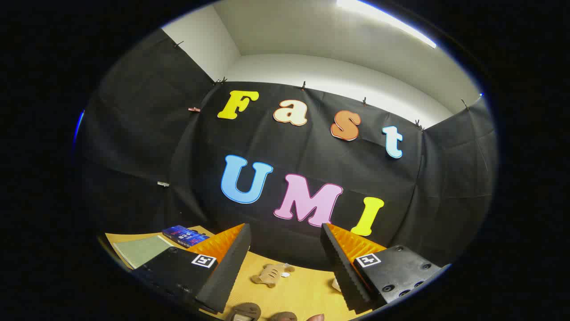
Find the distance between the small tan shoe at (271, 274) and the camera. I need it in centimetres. 47.3 cm
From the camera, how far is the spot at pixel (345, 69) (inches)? 42.6 in
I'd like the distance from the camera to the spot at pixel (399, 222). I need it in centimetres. 69.8 cm
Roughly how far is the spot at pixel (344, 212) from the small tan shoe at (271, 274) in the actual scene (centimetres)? 56.3 cm
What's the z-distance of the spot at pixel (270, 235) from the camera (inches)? 31.0 in
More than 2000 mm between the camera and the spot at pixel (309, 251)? no
